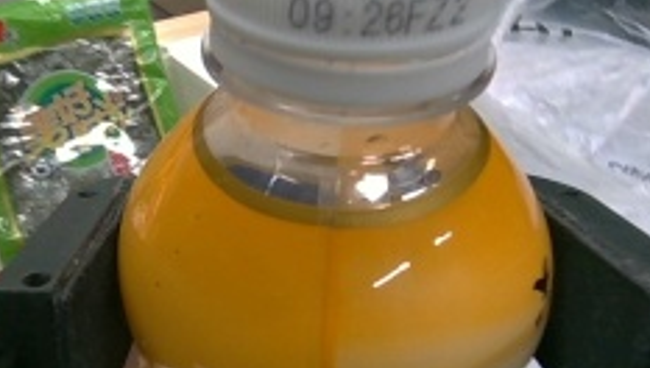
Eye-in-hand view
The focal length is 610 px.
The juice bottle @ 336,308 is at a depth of 5.5 cm.
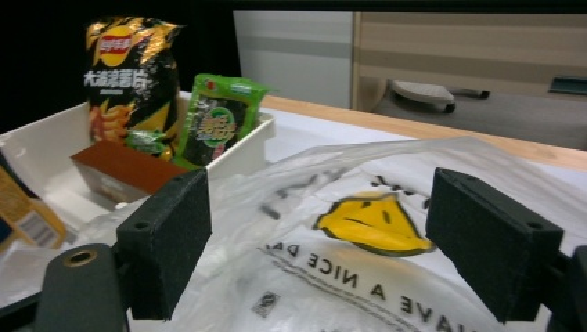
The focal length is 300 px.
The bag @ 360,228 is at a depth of 27.2 cm.
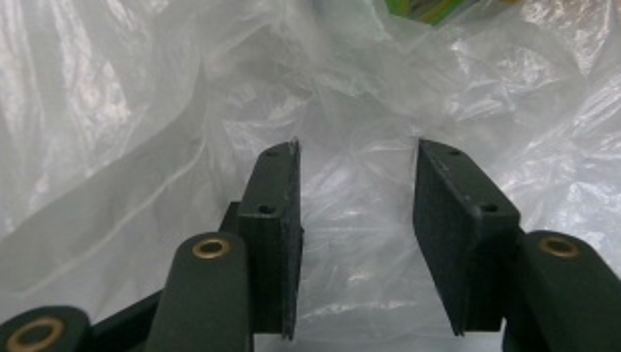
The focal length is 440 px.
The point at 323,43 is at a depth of 11.9 cm.
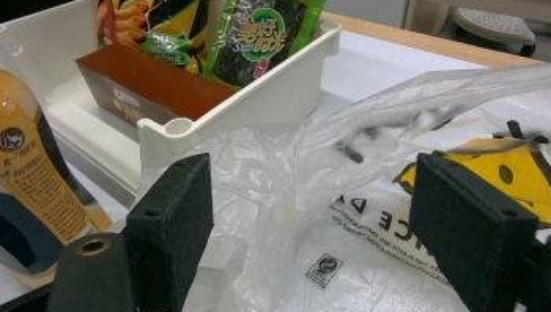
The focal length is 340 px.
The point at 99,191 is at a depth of 27.6 cm.
